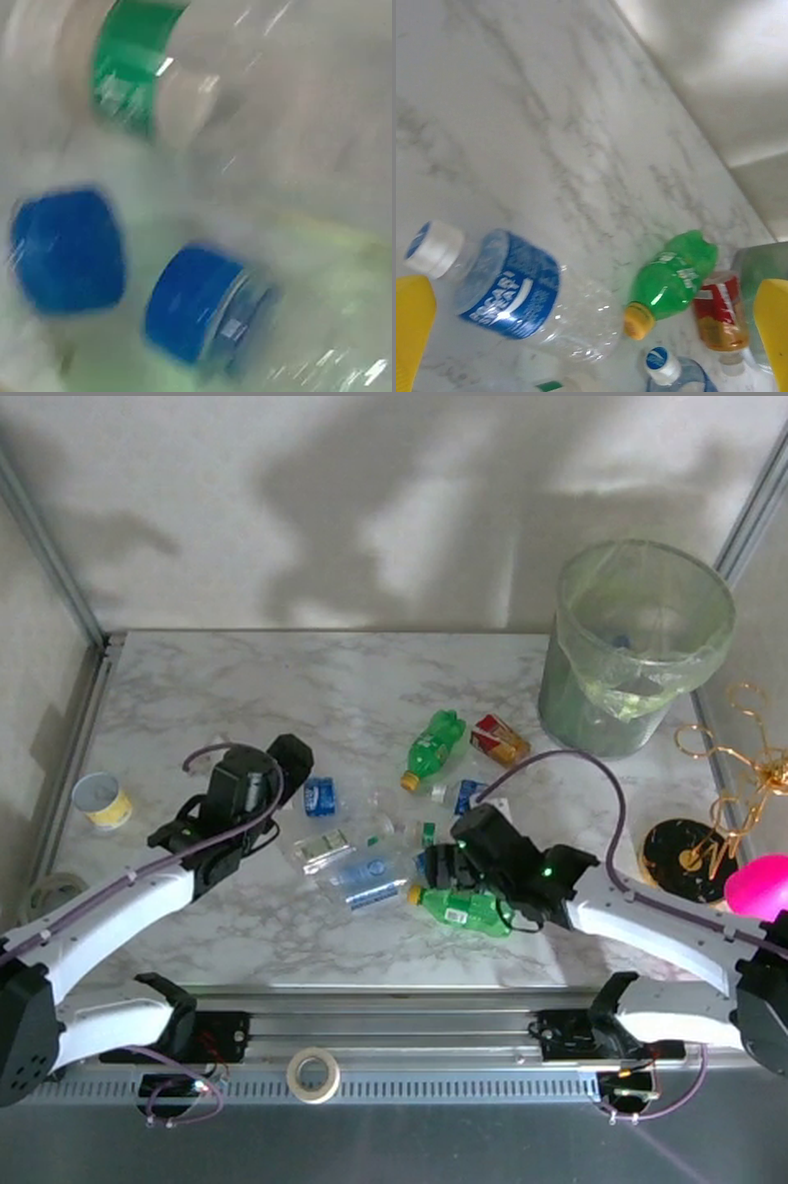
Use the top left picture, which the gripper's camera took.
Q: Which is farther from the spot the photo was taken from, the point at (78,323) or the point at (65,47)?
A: point at (78,323)
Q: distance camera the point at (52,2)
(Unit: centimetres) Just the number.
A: 16.6
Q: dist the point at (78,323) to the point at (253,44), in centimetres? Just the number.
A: 9.6
